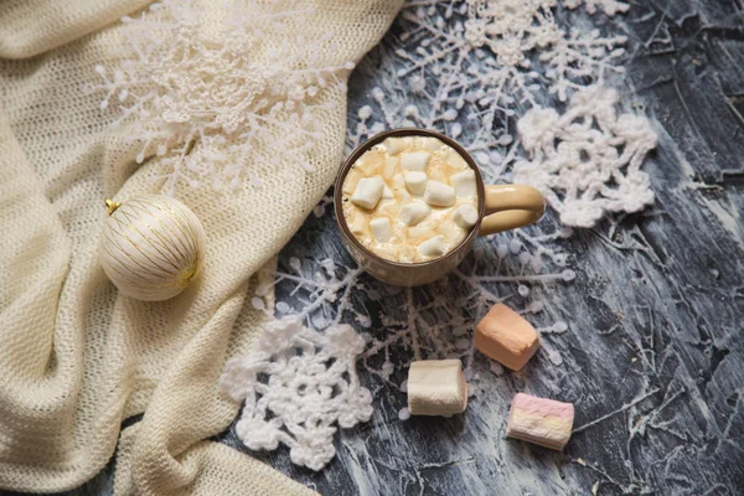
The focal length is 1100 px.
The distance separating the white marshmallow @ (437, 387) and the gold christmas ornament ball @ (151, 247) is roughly 7.3in.
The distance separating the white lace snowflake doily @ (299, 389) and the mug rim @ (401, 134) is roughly 6.7in.
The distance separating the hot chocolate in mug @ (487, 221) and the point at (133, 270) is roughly 8.3in.
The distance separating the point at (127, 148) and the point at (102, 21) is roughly 3.3in.
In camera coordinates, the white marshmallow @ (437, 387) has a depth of 25.8in.
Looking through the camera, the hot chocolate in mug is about 25.6in away.
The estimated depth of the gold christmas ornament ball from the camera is 25.1in.
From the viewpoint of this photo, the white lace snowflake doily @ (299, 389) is 27.1in away.
